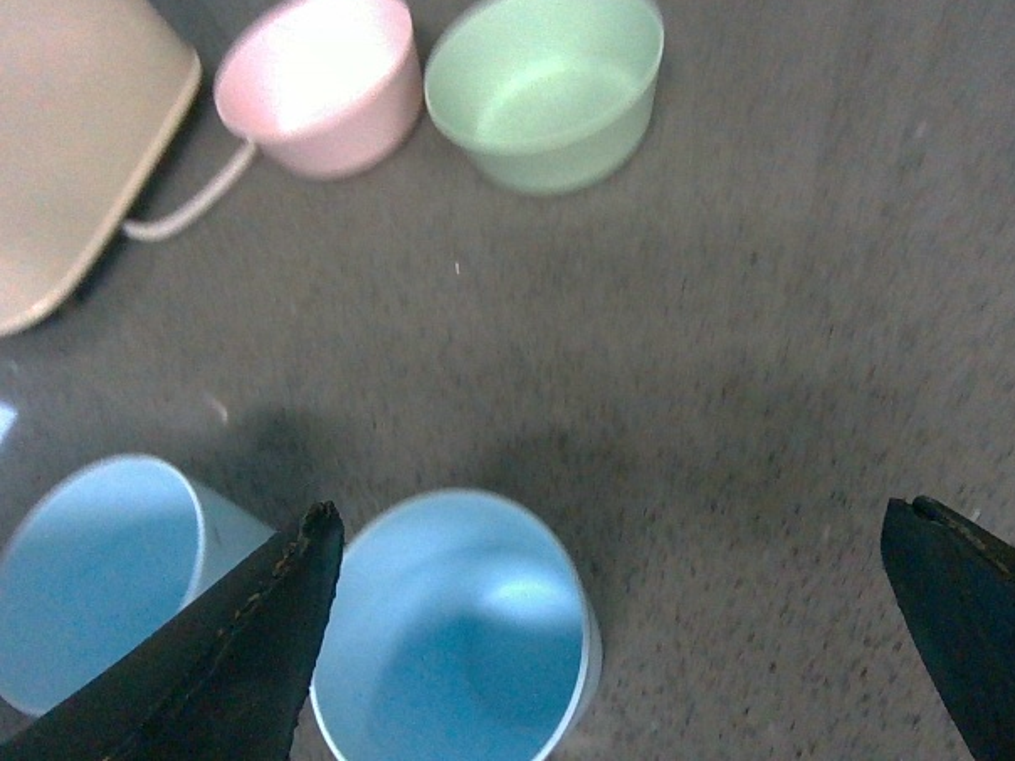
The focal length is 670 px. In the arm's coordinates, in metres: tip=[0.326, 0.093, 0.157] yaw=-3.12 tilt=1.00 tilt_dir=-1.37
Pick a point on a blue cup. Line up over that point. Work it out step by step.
Blue cup: at (461, 650)
Where the gripper would land: (675, 618)
Offset right in the picture ≈ -0.075 m
Offset up in the picture ≈ -0.011 m
Picture right, in the arm's axes = (cos(yaw), sin(yaw)) = (cos(-3.12), sin(-3.12)) = (-1.000, -0.022)
Picture up, in the arm's axes = (-sin(yaw), cos(yaw)) = (0.022, -1.000)
Move = offset right × picture right + offset up × picture up = -0.075 × (-1.000, -0.022) + (-0.011) × (0.022, -1.000) = (0.075, 0.013) m
Goal = tip + move = (0.326, 0.093) + (0.075, 0.013) = (0.401, 0.106) m
Distance to move = √(0.075² + 0.013²) = 0.076 m
Lined up before moving (within 0.02 m)? 0.076 ≥ 0.02, so no
